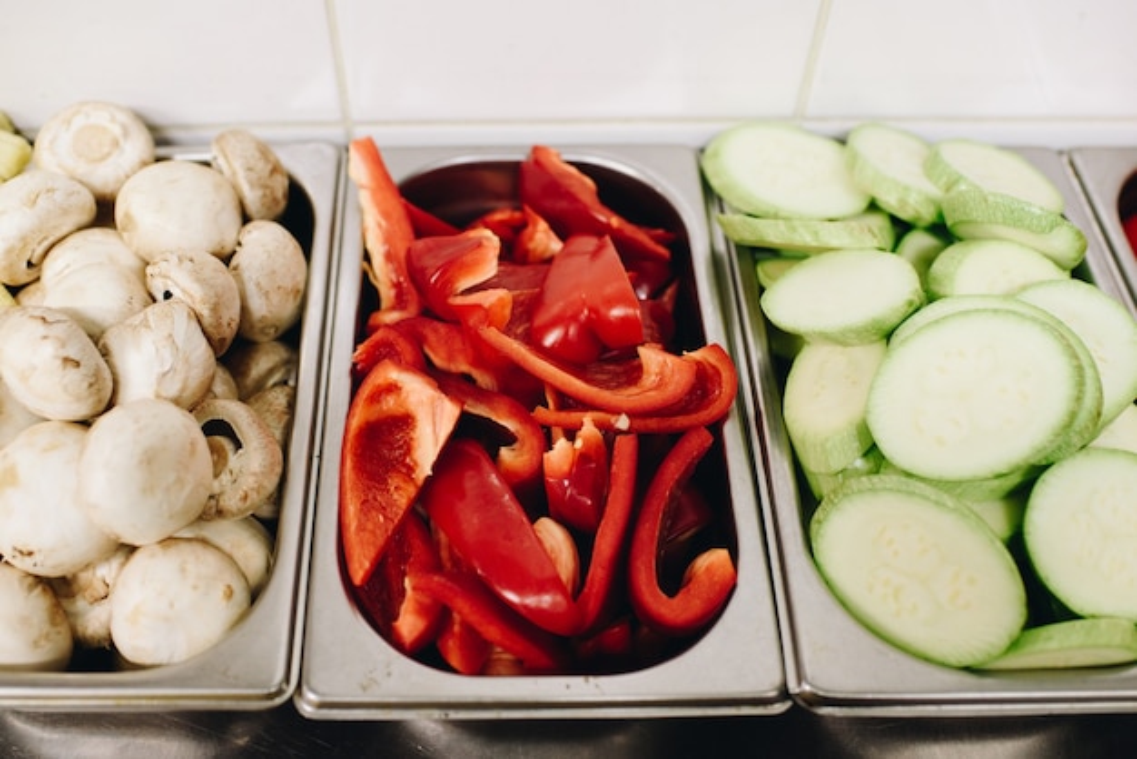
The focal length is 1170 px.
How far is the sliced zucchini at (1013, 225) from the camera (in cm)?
43.2
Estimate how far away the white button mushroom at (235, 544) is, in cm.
38.0
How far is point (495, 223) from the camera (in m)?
0.475
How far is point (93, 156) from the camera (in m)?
0.440
